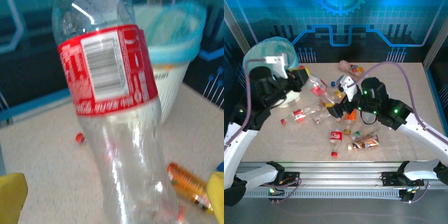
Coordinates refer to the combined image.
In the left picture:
Which of the point at (208, 107) and the red label located at (108, 70) is the camera farther from?
=> point at (208, 107)
Which of the point at (129, 95) and the point at (156, 7) is the camera farther from?
=> point at (156, 7)
Which of the point at (95, 23) and the point at (138, 8) is the camera farther from?
=> point at (138, 8)
Depth to the point at (178, 157), please. (Unit: inches) No need to be exact.
=> 20
I'd like the distance from the camera to the point at (198, 173). (Unit: inches) No need to be exact.
=> 19
